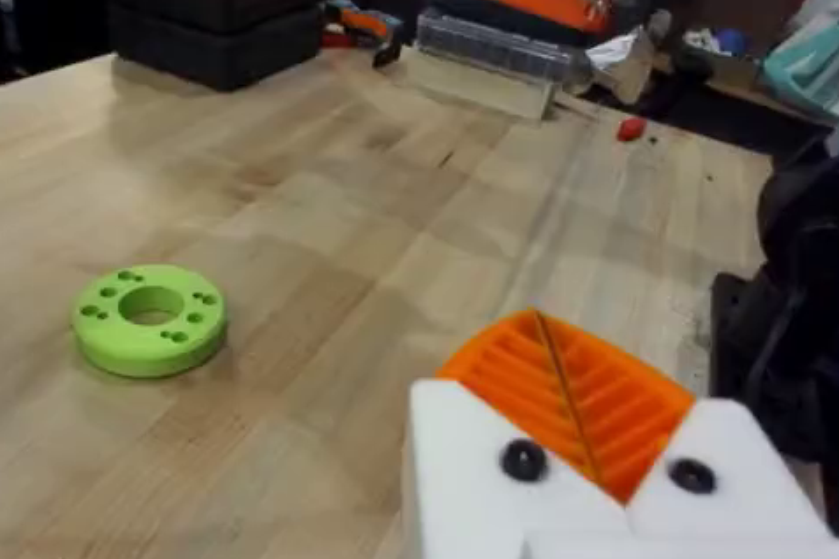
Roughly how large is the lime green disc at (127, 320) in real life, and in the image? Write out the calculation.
Real span: about 8.6 cm
Edge pixels: (73, 320), (226, 320)
Apparent span = 226 - 73 = 153 px
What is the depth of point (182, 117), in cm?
65.5
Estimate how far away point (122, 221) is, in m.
0.492
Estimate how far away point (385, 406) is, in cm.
38.6
